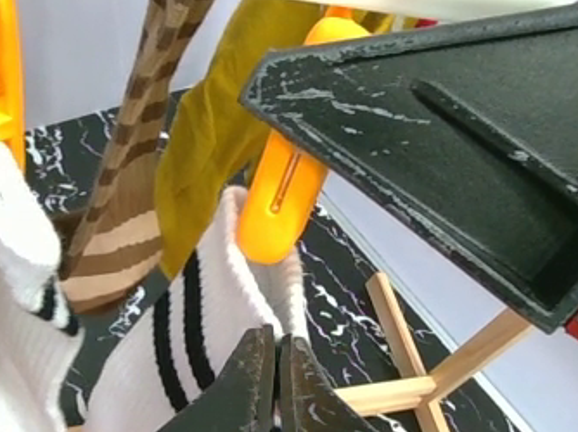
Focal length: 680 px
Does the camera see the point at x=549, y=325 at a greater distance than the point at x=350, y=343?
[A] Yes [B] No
[B]
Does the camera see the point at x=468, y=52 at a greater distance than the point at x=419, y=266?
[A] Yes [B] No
[B]
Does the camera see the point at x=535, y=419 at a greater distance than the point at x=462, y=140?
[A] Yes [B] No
[A]
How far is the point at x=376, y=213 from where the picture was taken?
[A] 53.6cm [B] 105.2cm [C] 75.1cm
[C]
